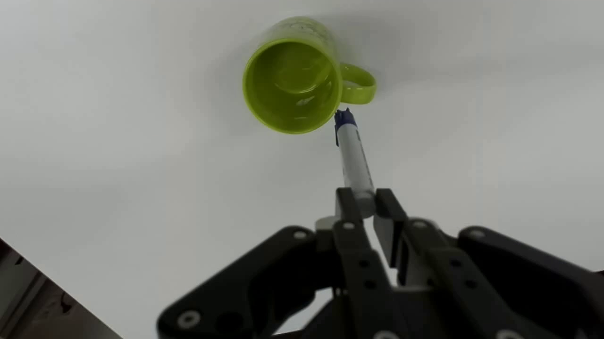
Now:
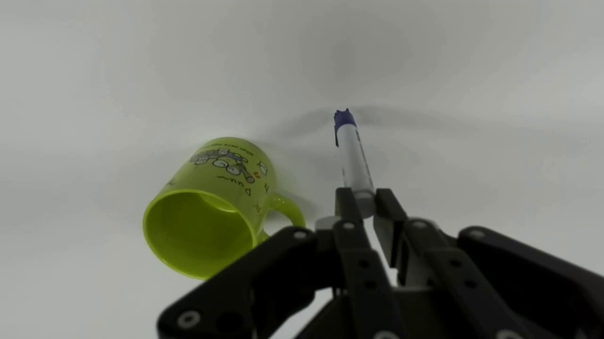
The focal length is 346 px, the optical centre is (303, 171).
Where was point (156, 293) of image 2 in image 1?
[242, 194]
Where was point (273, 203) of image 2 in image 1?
[340, 70]
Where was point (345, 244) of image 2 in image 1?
on the gripper
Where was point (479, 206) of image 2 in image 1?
[530, 42]
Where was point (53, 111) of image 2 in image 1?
[132, 26]
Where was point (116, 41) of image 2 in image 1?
out of view
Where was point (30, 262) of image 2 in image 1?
[131, 184]
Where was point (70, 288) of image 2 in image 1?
[167, 204]
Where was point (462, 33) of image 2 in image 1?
out of view
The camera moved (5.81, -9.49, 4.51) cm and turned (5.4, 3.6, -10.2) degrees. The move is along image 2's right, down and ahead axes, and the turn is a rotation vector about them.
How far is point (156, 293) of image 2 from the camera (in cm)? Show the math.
In image 1: (242, 194)
Lens distortion: small
Without the rotation = (242, 194) rotated by (-5.4, -3.6, 10.2) degrees = (213, 214)
Shift in y = 214 - 293 = -79 px
Pixels from centre = 214 - 171 = 43 px
Depth = (focal length × move down - pixels from centre × move ahead) / shift = (346 × (-9.49) - 43 × 4.51) / (-79) = (-3283.54 - 193.93) / (-79) = -3477.47 / (-79) = 44.0 cm
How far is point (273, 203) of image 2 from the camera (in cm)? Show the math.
In image 1: (340, 70)
Lens distortion: small
Without the rotation = (340, 70) rotated by (-5.4, -3.6, 10.2) degrees = (332, 111)
Shift in y = 111 - 203 = -92 px
Pixels from centre = 111 - 171 = -60 px
Depth = (focal length × move down - pixels from centre × move ahead) / shift = (346 × (-9.49) - (-60) × 4.51) / (-92) = (-3283.54 - (-270.6)) / (-92) = -3012.94 / (-92) = 32.7 cm
